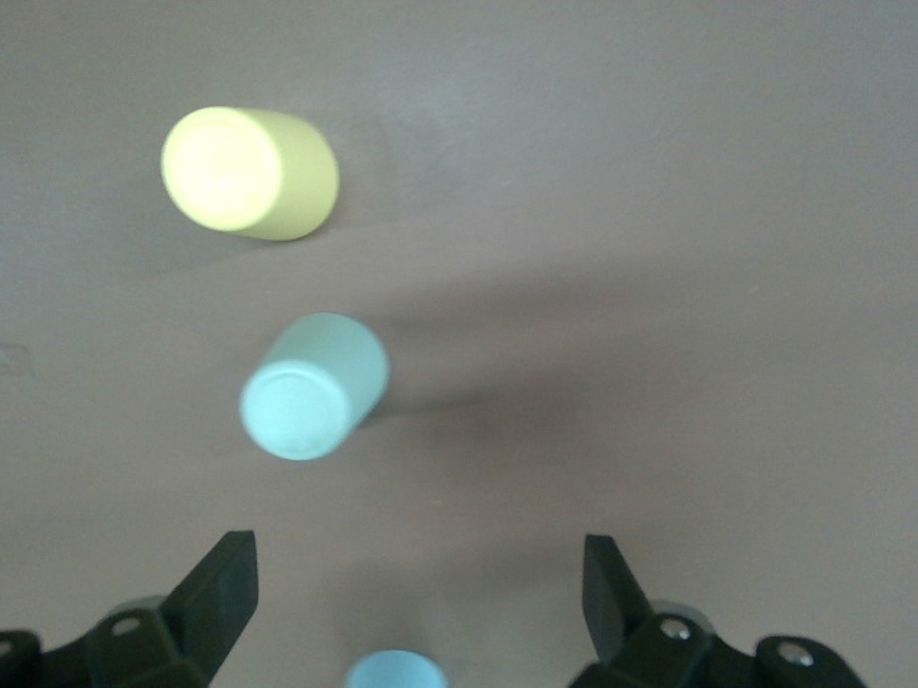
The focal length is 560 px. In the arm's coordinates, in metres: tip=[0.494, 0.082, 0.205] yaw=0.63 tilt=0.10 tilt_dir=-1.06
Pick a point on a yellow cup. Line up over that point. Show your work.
Yellow cup: pixel (250, 172)
Spot straight below the gripper: (446, 368)
Offset right in the picture ~ -0.088 m
Offset up in the picture ~ 0.119 m
Picture right, in the arm's axes = (cos(yaw), sin(yaw)) = (cos(0.63), sin(0.63)) = (0.808, 0.589)
Picture up, in the arm's axes = (-sin(yaw), cos(yaw)) = (-0.589, 0.808)
Move = offset right * picture right + offset up * picture up = -0.088 * (0.808, 0.589) + 0.119 * (-0.589, 0.808) = (-0.141, 0.044) m
Goal = tip + move = (0.494, 0.082) + (-0.141, 0.044) = (0.353, 0.126) m
Length of the move = sqrt((-0.141)**2 + 0.044**2) = 0.148 m
Already lined up (within 0.02 m)? 0.148 >= 0.02, so no
